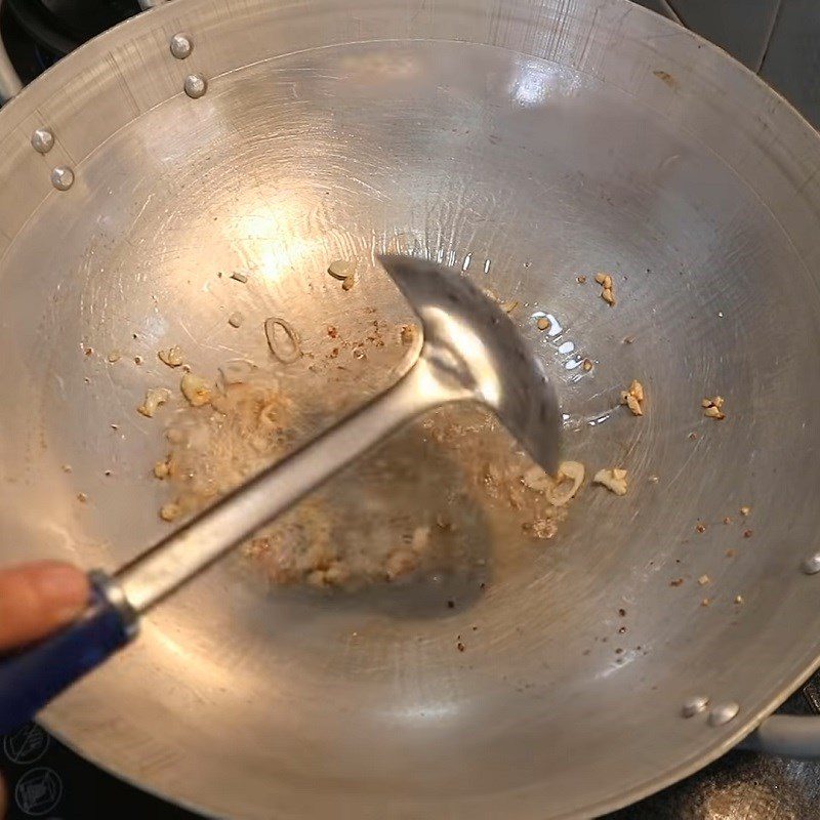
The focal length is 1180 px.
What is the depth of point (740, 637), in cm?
48.0
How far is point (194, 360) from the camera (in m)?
0.564
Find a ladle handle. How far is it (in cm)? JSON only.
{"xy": [276, 490], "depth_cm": 44.0}
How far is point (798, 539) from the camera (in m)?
0.494
